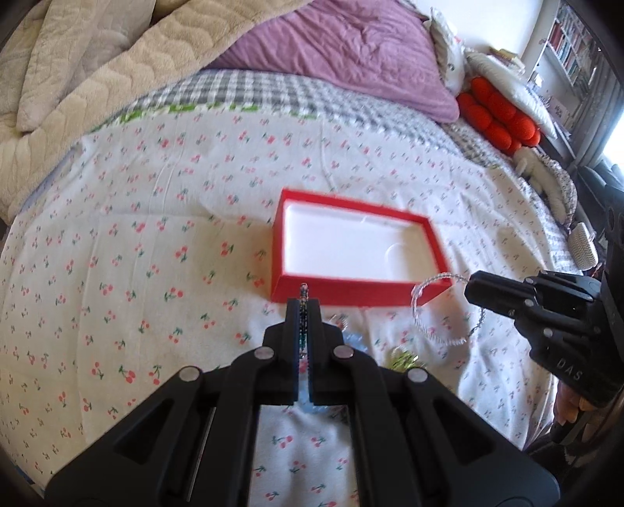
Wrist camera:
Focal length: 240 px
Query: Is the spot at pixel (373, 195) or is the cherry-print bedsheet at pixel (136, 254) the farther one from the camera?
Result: I'd go with the spot at pixel (373, 195).
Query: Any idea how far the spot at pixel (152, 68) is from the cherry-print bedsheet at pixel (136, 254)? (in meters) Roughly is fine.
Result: Approximately 0.40 m.
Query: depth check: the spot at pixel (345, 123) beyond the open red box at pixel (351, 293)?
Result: Yes.
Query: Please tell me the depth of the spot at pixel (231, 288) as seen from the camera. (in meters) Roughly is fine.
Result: Around 0.20 m.
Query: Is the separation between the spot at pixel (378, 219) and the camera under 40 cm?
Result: Yes.
